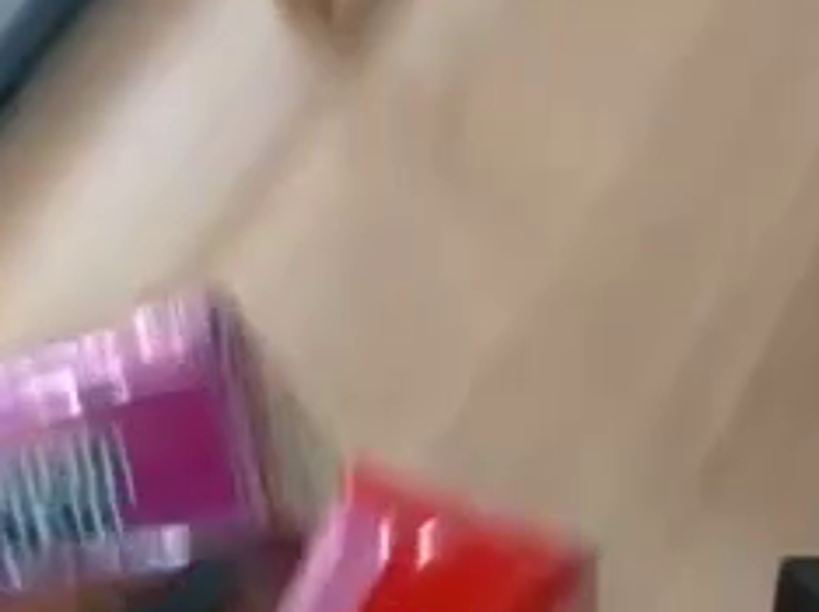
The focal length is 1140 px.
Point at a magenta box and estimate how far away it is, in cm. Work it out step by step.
Location: (57, 470)
Edge pixels: (27, 356), (85, 586)
Size in pixels = √((85 - 27)² + (586 - 356)²) = 237 px
True size ≈ 4.3 cm
Distance = focal length × true size / size in pixels = 1140 × 4.3 / 237 = 20.7 cm
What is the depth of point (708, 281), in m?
0.313
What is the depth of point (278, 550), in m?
0.195
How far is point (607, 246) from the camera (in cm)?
32.2
